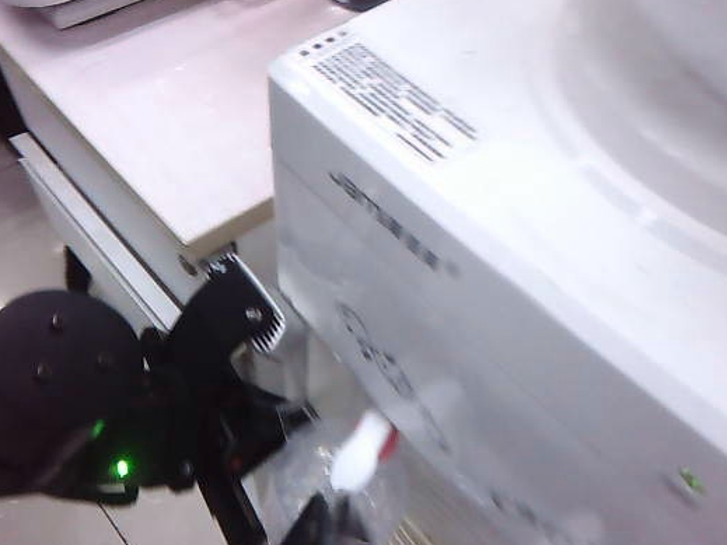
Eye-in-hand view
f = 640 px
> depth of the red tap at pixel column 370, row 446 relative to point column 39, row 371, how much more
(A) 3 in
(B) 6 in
(A)
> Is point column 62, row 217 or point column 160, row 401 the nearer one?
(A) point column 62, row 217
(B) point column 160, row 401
(B)
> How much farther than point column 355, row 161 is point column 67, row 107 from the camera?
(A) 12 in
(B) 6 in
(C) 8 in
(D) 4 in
(A)
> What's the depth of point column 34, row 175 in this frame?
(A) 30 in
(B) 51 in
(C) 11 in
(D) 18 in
(A)
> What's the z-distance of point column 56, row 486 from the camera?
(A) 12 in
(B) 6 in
(A)
